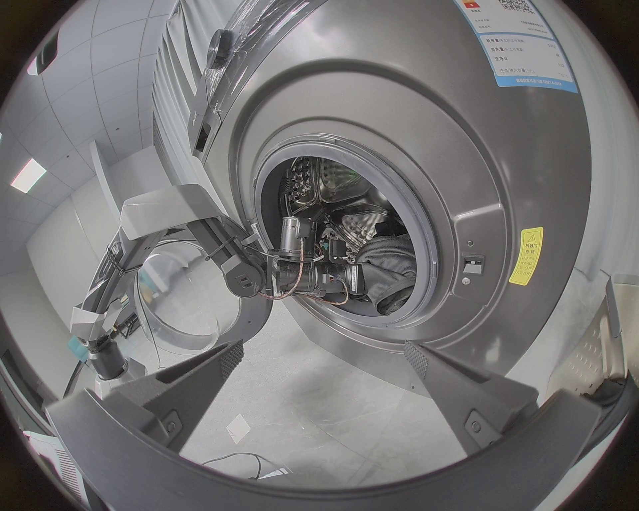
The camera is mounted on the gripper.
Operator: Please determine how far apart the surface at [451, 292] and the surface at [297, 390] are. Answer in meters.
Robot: 0.598m.
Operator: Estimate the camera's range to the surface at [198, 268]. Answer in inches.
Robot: 12.9in.
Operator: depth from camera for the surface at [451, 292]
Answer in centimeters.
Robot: 15.8cm.
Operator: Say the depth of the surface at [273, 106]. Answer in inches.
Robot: 6.2in.
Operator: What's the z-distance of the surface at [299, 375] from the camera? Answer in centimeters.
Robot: 55.9cm.
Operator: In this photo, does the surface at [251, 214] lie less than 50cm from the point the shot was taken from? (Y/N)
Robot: Y.
